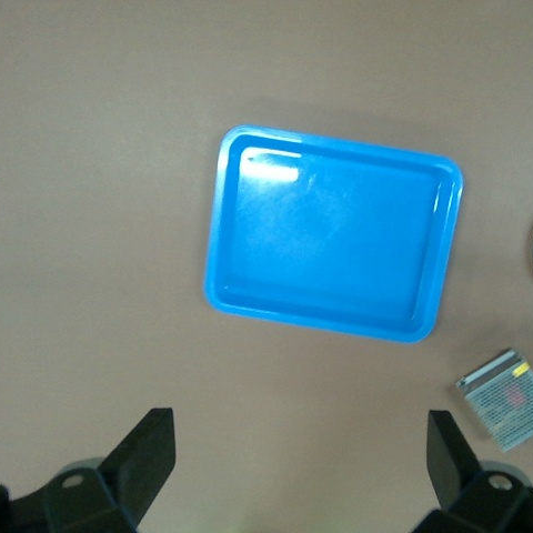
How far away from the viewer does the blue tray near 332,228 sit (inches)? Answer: I'd estimate 24.6 in.
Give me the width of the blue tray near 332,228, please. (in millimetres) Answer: Probably around 334 mm.
